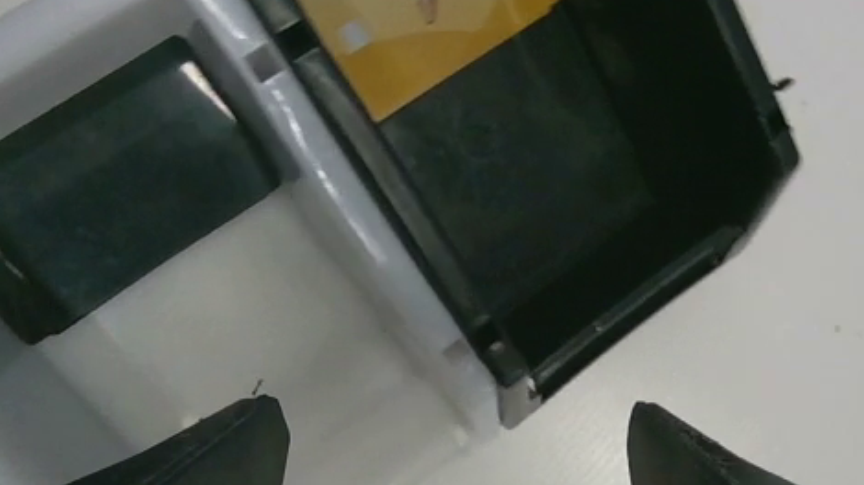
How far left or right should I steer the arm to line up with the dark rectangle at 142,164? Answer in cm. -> 9.7 centimeters to the left
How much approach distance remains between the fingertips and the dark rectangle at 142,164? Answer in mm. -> 96 millimeters
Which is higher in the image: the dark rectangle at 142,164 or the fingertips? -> the dark rectangle at 142,164
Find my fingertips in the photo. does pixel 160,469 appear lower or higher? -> lower
